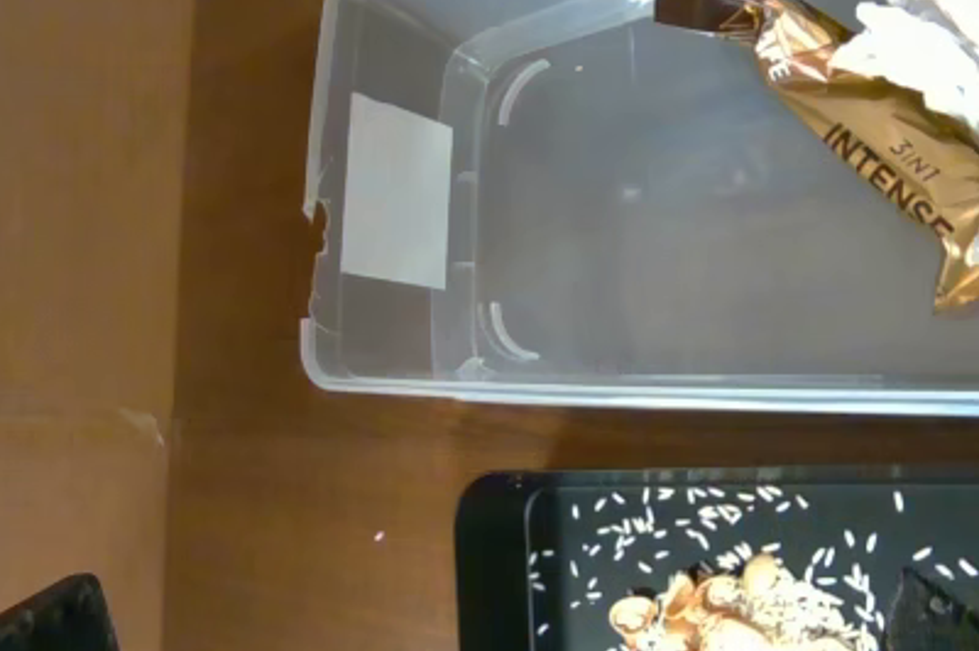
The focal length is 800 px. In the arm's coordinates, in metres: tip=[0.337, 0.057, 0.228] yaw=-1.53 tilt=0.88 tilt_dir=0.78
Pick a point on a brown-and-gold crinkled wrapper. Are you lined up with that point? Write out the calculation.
Brown-and-gold crinkled wrapper: pixel (904, 145)
Spot straight below the gripper: (926, 511)
Gap right in the picture ≈ 0.009 m (measured parallel to the ground, though from here the point appears left of the landing spot)
Gap up in the picture ≈ 0.120 m
Picture right, in the arm's axes = (cos(yaw), sin(yaw)) = (cos(-1.53), sin(-1.53)) = (0.041, -0.999)
Picture up, in the arm's axes = (-sin(yaw), cos(yaw)) = (0.999, 0.041)
Move = gap right · picture right + gap up · picture up = 0.009 · (0.041, -0.999) + 0.120 · (0.999, 0.041) = (0.120, -0.004) m
Goal = tip + move = (0.337, 0.057) + (0.120, -0.004) = (0.457, 0.053) m
Distance to move = √(0.120² + (-0.004)²) = 0.120 m
Lined up (within 0.02 m)? 0.120 ≥ 0.02, so no
